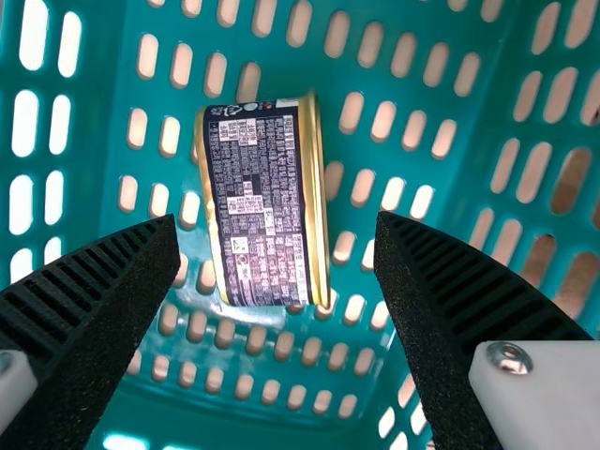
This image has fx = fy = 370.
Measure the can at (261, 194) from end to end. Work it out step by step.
Actual size ≈ 8.9 cm
Edges: (255, 103), (270, 304)
Apparent size = √((270 - 255)² + (304 - 103)²) = 202 px
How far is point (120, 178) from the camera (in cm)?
20.5
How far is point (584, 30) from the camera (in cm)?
14.6
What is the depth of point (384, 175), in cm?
20.5
